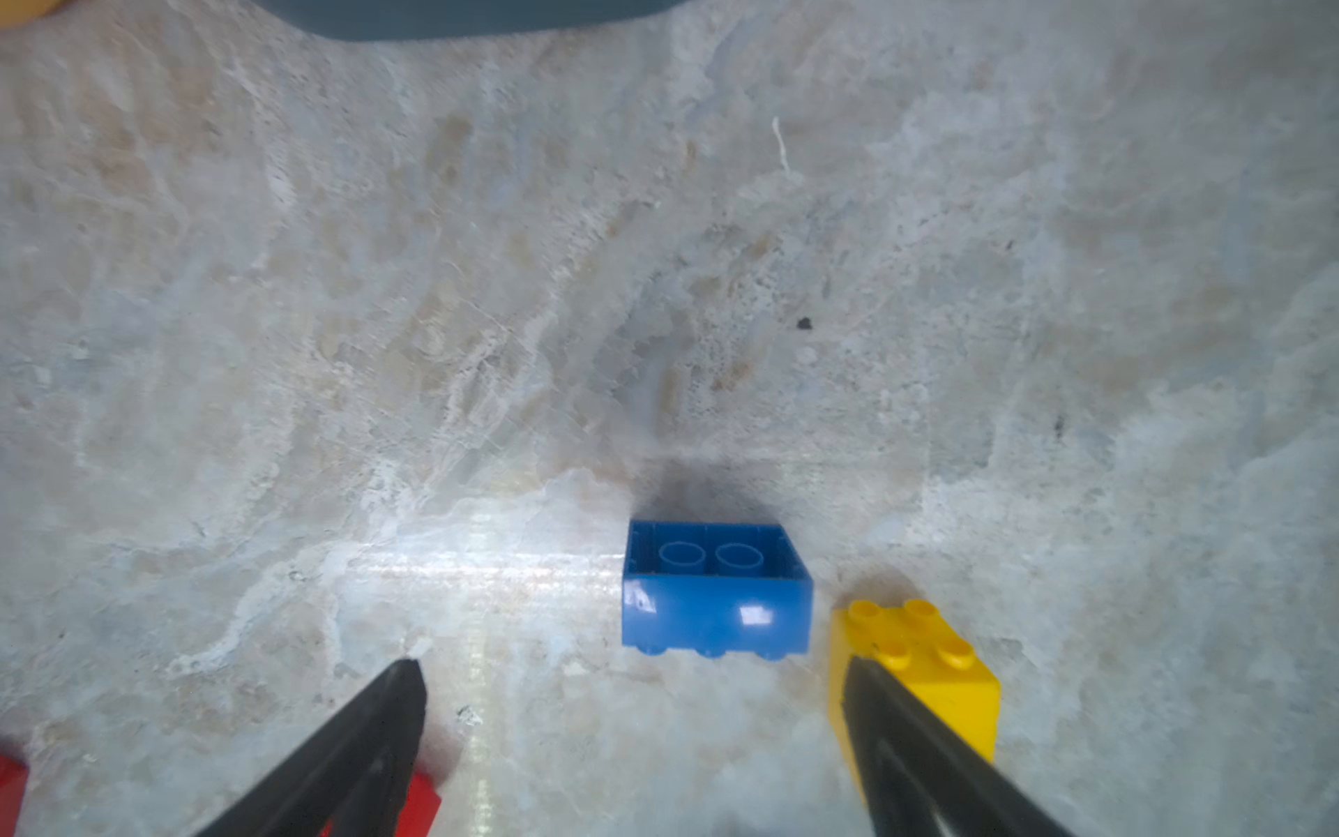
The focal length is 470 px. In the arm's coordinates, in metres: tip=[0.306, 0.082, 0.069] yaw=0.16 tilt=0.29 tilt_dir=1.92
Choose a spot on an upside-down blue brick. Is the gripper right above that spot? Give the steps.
Upside-down blue brick: pixel (713, 608)
Spot straight below the gripper: (635, 610)
Offset right in the picture ≈ 0.019 m
Offset up in the picture ≈ 0.001 m
Picture right, in the arm's axes = (cos(yaw), sin(yaw)) = (cos(0.16), sin(0.16)) = (0.987, 0.159)
Picture up, in the arm's axes = (-sin(yaw), cos(yaw)) = (-0.159, 0.987)
Move = offset right × picture right + offset up × picture up = 0.019 × (0.987, 0.159) + 0.001 × (-0.159, 0.987) = (0.019, 0.004) m
Target = tip + move = (0.306, 0.082) + (0.019, 0.004) = (0.325, 0.086) m
Distance to move = √(0.019² + 0.004²) = 0.019 m
Lined up (within 0.02 m)? 0.019 < 0.02, so yes
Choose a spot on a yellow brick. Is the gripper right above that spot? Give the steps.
Yellow brick: pixel (920, 667)
Spot straight below the gripper: (635, 610)
Offset right in the picture ≈ 0.076 m
Offset up in the picture ≈ -0.015 m
Picture right, in the arm's axes = (cos(yaw), sin(yaw)) = (cos(0.16), sin(0.16)) = (0.987, 0.159)
Picture up, in the arm's axes = (-sin(yaw), cos(yaw)) = (-0.159, 0.987)
Move = offset right × picture right + offset up × picture up = 0.076 × (0.987, 0.159) + (-0.015) × (-0.159, 0.987) = (0.077, -0.003) m
Target = tip + move = (0.306, 0.082) + (0.077, -0.003) = (0.383, 0.079) m
Distance to move = √(0.077² + (-0.003)²) = 0.077 m
Lined up (within 0.02 m)? 0.077 ≥ 0.02, so no
